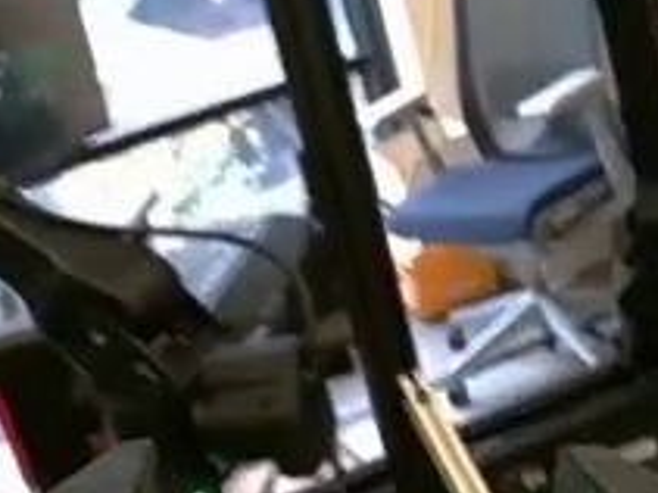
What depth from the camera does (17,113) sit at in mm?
1137

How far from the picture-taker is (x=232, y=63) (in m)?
3.634

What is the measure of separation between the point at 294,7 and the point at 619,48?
0.270 m

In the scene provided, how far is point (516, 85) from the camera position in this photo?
9.240ft

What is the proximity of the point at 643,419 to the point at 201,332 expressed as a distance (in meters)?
0.422

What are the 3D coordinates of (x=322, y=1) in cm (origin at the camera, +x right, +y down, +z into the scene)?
(-0.7, -15.9, 67.5)

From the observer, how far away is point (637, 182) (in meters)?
0.824

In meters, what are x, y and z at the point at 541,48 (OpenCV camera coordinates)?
(0.541, -0.511, 2.741)

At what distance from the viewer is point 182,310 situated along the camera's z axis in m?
0.569

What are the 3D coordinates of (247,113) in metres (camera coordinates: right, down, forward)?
(-0.301, -0.470, 3.647)

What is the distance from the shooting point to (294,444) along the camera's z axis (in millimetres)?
540

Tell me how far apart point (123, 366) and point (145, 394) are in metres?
0.020

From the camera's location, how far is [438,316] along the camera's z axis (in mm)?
3302

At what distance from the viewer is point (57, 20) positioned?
136.3 centimetres

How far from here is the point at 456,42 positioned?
2.900 metres
